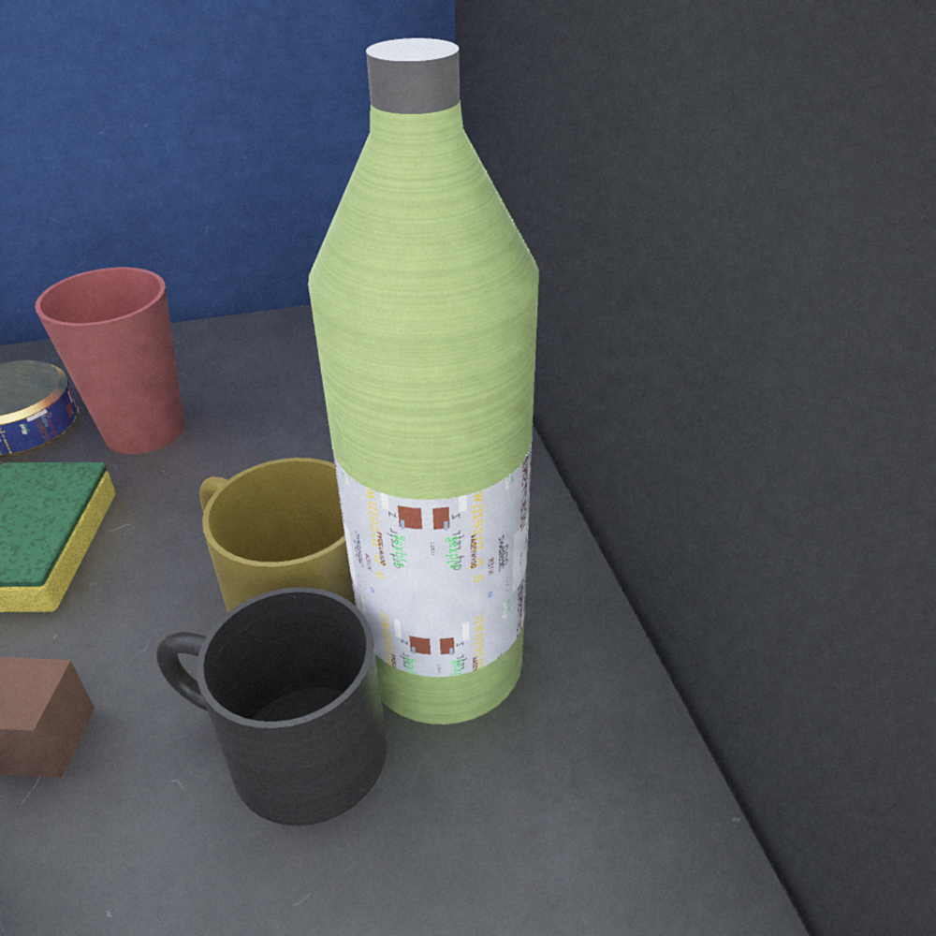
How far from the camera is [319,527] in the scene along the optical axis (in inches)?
19.82

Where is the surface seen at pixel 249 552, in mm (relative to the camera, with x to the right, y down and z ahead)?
(-129, 50, 492)

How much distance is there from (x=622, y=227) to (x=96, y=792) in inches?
15.11

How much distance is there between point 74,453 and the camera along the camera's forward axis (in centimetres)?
61.6

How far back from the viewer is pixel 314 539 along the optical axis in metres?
0.510

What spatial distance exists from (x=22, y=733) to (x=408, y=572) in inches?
7.85

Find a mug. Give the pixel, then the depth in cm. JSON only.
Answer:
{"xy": [286, 680], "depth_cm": 43.8}

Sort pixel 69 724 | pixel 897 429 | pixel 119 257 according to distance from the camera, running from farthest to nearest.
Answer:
pixel 119 257 > pixel 69 724 > pixel 897 429

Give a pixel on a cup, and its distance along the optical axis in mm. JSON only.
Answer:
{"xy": [118, 354], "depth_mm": 553}

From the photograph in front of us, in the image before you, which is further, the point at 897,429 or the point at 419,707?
the point at 419,707

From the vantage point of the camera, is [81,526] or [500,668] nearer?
[500,668]

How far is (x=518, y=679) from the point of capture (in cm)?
45.5

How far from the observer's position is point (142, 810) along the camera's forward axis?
0.399m

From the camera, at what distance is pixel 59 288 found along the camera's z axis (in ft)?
1.898

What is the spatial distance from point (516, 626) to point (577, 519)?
150 mm

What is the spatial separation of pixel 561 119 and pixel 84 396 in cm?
36.9

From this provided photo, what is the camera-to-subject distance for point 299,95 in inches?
27.01

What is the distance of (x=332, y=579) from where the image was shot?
42.8 centimetres

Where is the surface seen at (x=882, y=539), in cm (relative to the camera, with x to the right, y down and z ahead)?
(13.5, 2.3, 27.3)
